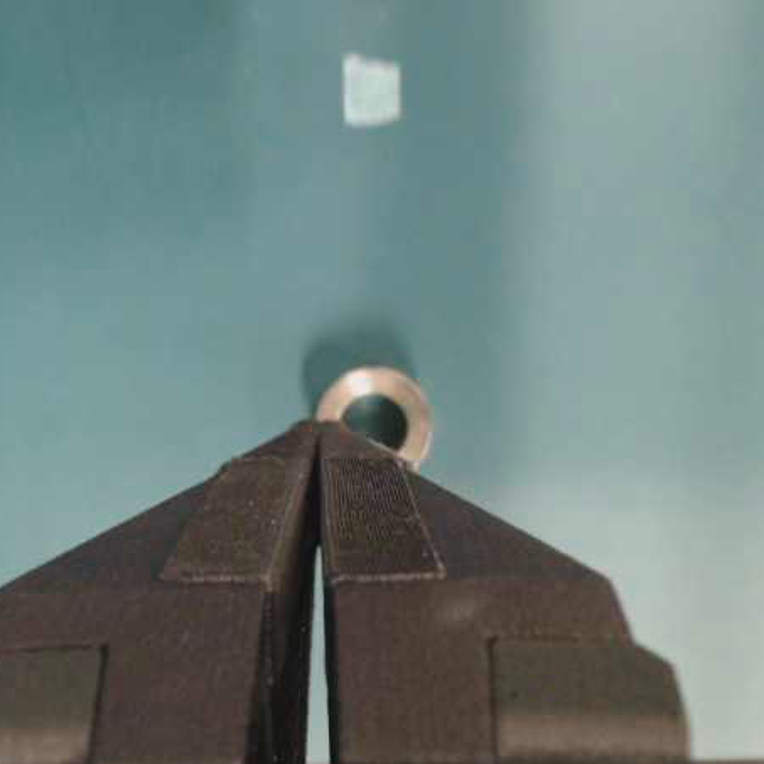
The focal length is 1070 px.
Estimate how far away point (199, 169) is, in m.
0.23
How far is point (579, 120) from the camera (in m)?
0.23
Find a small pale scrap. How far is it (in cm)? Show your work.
Pixel: (371, 80)
Edges: (371, 59), (371, 125)
Size in the image = 125 - 59 = 66 px
True size ≈ 1.4 cm
Depth = focal length × true size / size in the image = 1070 × 1.4 / 66 = 22.7 cm
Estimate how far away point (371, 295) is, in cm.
23.7
